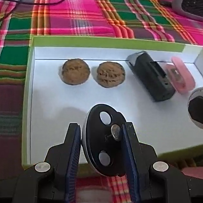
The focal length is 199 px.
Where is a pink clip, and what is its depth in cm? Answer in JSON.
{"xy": [183, 75], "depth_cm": 22.8}
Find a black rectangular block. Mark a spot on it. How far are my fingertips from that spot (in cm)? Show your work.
Where the fingertips would meet: pixel (99, 129), depth ≈ 13.1 cm
Black rectangular block: pixel (151, 80), depth ≈ 21.9 cm
Forward = object depth − fingertip depth = 21.9 − 13.1 = 8.8 cm
Right of the fingertips ≈ 5.8 cm
Down from the fingertips ≈ -3.2 cm
Distance = √(forward² + right² + down²) = √(8.8² + 5.8² + (-3.2)²) = 11.0 cm
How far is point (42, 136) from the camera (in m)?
0.17
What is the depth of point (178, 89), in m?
0.24
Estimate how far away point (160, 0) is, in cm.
46.6
